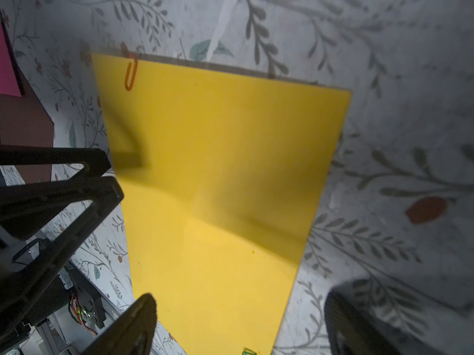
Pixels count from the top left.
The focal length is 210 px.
left/right distance from the fingertips to the yellow document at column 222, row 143
No need to be exact. left: 11 mm
You're looking through the wrist camera. How would you move to aim straight at the green clip at column 250, row 353? No need to be exact. right: 3 mm, then down: 66 mm
Range to the orange clip at column 132, row 54? No need to be exact. 118 mm
how much to move the arm left or right and up or down so it lines up with the orange clip at column 132, row 54
No need to be exact. left: 64 mm, then up: 96 mm
I want to point straight at the yellow document. In my camera view, up or down? up
